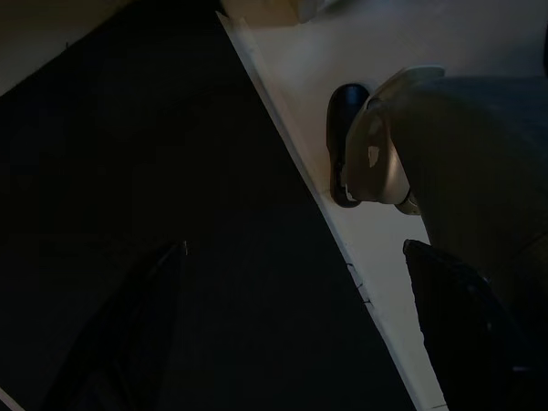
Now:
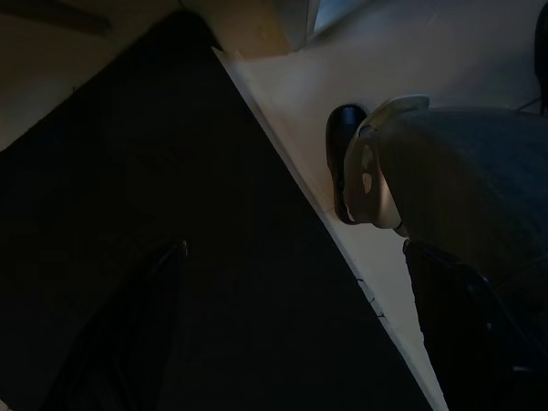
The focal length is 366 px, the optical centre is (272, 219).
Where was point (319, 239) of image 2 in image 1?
[312, 220]
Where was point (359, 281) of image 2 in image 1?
[349, 265]
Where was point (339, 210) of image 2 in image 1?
[335, 191]
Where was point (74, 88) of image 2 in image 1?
[67, 44]
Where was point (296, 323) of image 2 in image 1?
[283, 304]
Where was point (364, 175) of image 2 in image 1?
[370, 148]
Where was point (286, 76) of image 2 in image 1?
[291, 48]
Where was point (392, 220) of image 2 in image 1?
[398, 192]
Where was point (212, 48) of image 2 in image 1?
[217, 13]
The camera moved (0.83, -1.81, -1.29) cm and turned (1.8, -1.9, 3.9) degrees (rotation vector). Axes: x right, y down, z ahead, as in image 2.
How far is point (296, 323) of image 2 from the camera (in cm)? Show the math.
Match in image 1: (283, 304)
Lens distortion: small
With the camera's turn undone = (283, 304) rotated by (-1.8, 1.9, -3.9) degrees = (301, 315)
Shift in y = 315 - 323 = -8 px, too small to triangulate
Depth by eye ~ 64.6 cm
